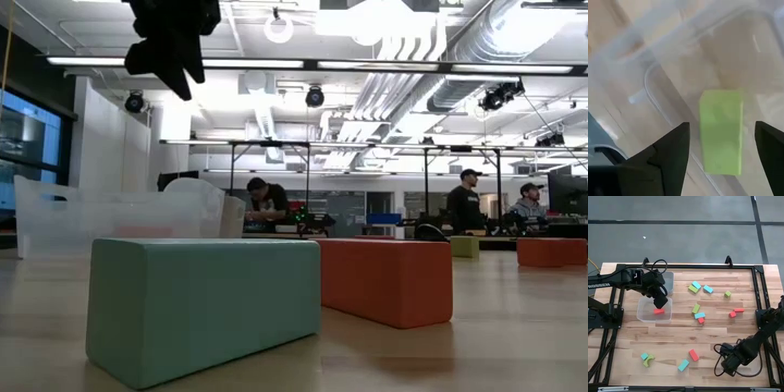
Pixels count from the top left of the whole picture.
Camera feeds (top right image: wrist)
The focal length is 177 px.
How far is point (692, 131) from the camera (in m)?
0.17
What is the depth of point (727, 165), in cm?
13.5
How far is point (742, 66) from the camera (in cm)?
14.1
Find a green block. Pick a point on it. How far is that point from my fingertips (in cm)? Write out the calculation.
Where the fingertips would meet: pixel (725, 128), depth ≈ 10.9 cm
Green block: pixel (720, 133), depth ≈ 12.7 cm
Ahead = object depth - fingertip depth = 12.7 - 10.9 = 1.8 cm
Right of the fingertips ≈ -0.2 cm
Down from the fingertips ≈ 0.7 cm
Distance = √(ahead² + right² + down²) = √(1.8² + (-0.2)² + 0.7²) = 1.9 cm
